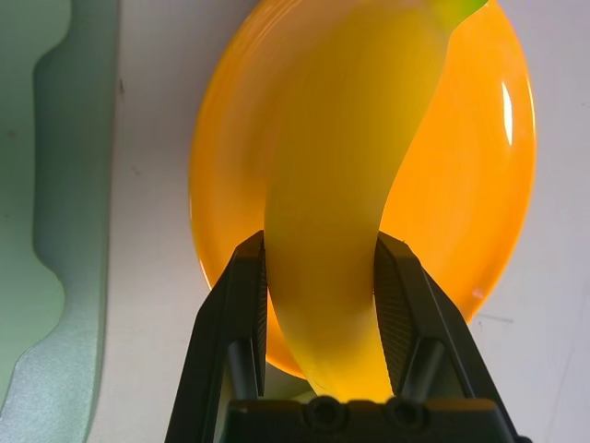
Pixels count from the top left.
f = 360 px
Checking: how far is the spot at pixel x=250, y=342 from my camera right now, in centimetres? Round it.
8 centimetres
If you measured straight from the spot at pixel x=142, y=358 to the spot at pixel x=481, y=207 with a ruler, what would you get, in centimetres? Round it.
21 centimetres
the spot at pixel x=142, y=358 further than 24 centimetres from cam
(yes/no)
no
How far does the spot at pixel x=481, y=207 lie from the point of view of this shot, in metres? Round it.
0.23 metres
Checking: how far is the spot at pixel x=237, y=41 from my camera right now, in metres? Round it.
0.14 metres
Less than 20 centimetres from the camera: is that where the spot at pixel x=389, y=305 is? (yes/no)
yes
